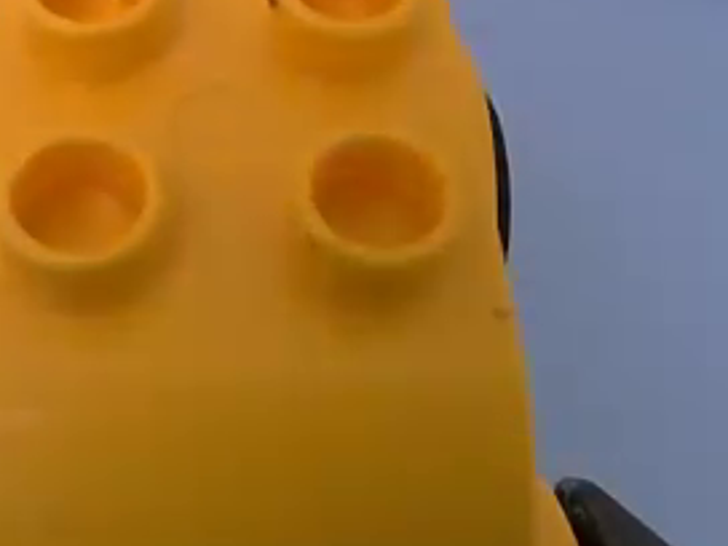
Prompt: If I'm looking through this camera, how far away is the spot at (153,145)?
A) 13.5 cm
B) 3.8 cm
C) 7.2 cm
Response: C

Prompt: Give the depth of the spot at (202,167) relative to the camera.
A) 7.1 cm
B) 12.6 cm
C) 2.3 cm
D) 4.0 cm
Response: A

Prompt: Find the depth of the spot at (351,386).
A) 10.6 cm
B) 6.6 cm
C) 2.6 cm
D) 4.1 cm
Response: B

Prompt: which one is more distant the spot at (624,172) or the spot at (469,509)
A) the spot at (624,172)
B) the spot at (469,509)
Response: A

